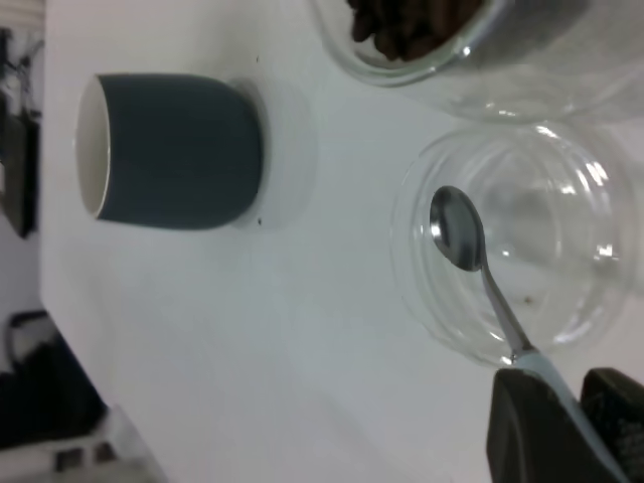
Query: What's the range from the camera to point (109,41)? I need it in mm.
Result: 599
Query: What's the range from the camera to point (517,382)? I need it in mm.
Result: 116
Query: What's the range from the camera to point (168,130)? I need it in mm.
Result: 318
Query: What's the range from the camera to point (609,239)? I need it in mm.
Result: 186
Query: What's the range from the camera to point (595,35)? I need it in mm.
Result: 183
